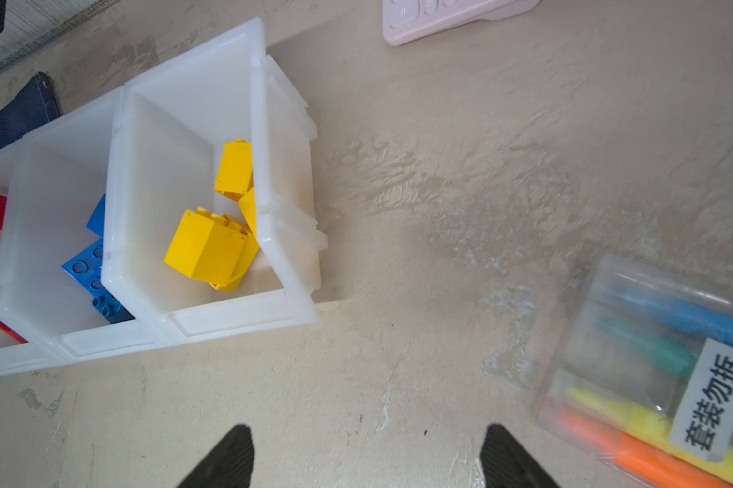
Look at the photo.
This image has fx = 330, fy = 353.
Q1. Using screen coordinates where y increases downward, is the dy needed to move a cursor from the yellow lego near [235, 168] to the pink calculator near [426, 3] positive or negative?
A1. negative

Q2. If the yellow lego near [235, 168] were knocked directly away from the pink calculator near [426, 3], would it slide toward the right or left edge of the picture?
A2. left

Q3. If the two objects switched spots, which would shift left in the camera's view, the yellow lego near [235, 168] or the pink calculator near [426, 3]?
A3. the pink calculator

